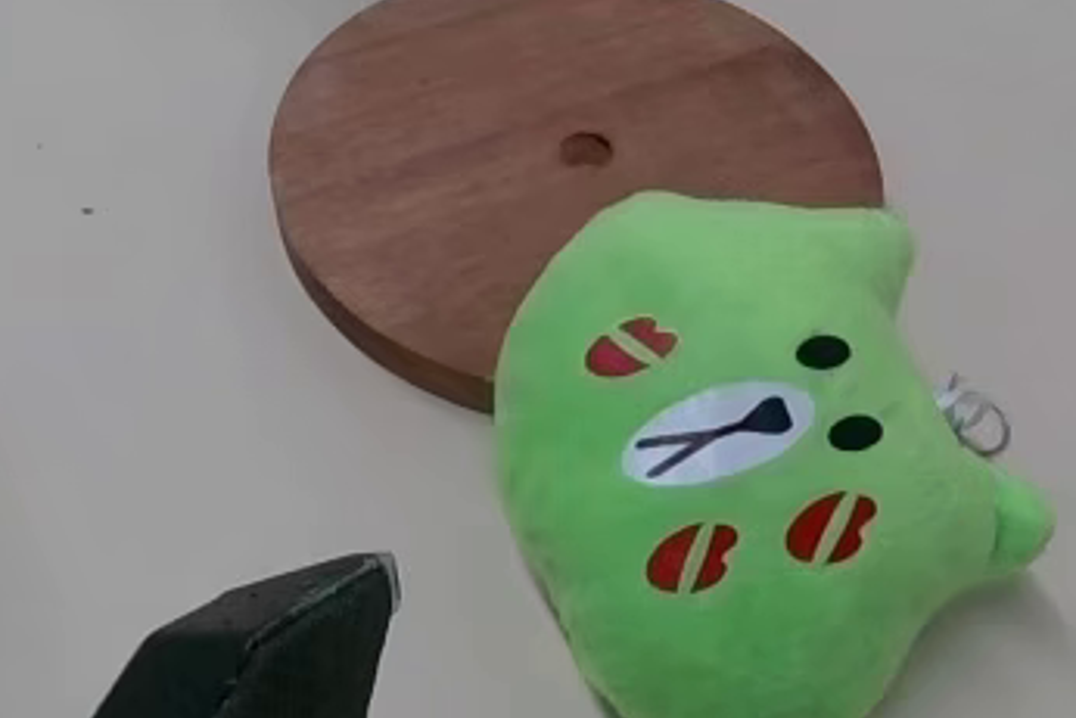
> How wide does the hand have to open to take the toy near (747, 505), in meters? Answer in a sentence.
To grasp the toy near (747, 505), the gripper must open about 0.08 m.
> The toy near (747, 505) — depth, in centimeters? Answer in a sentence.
The toy near (747, 505) appears at a camera distance of 20 cm.
